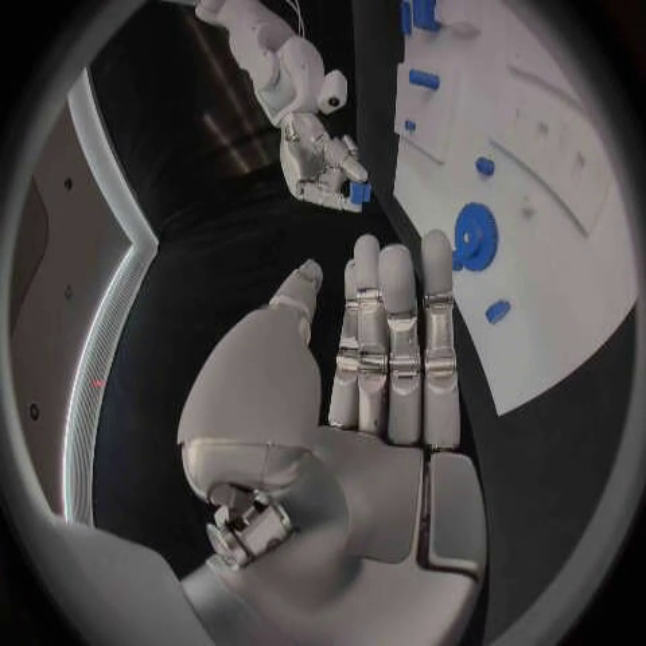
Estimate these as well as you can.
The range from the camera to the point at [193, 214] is 1321 millimetres.
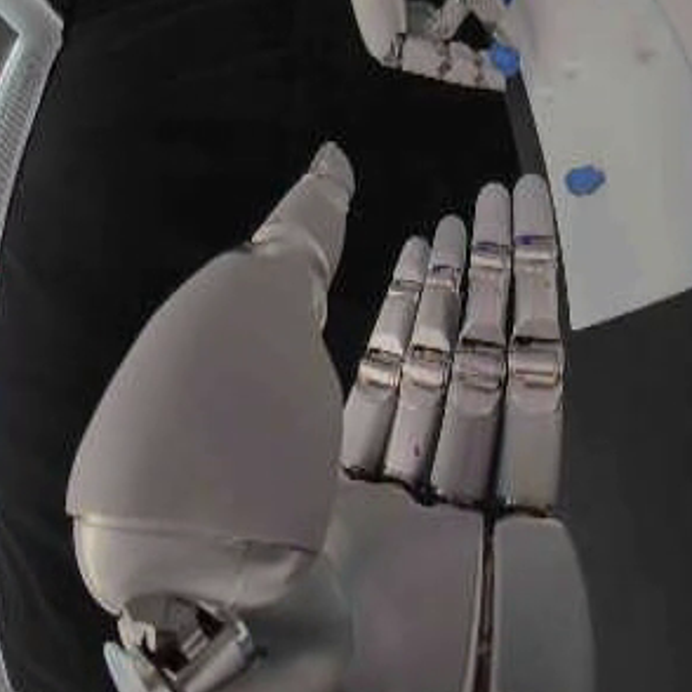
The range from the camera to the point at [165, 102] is 791 millimetres.
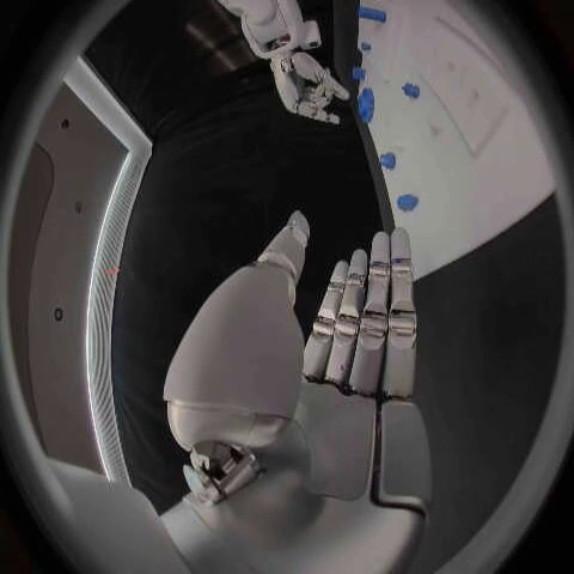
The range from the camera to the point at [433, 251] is 139 millimetres.
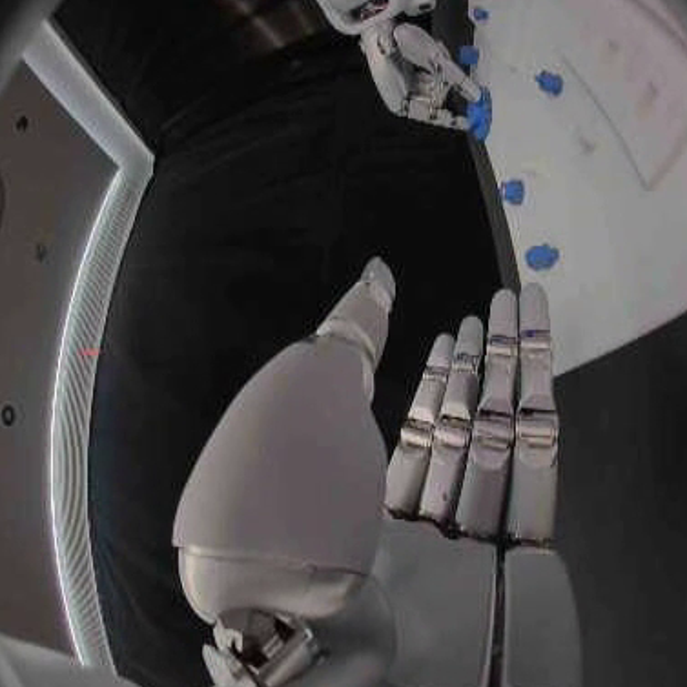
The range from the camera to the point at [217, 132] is 1240 millimetres.
